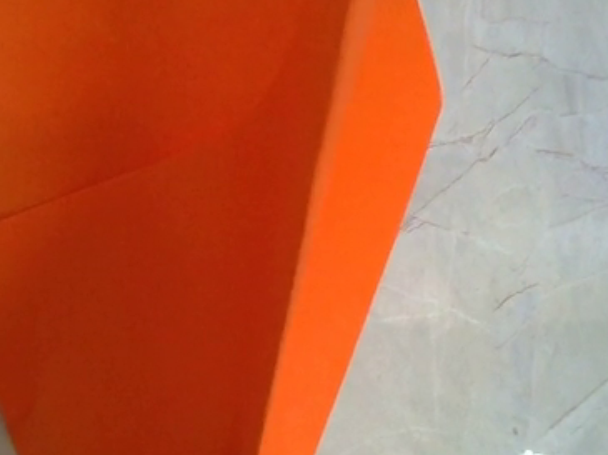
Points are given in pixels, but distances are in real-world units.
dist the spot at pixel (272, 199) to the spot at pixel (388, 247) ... 3 cm
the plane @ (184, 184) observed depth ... 10 cm
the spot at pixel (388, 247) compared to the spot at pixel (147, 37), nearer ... the spot at pixel (147, 37)
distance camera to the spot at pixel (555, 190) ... 18 cm
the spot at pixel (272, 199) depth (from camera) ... 11 cm
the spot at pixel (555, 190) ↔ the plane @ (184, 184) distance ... 11 cm
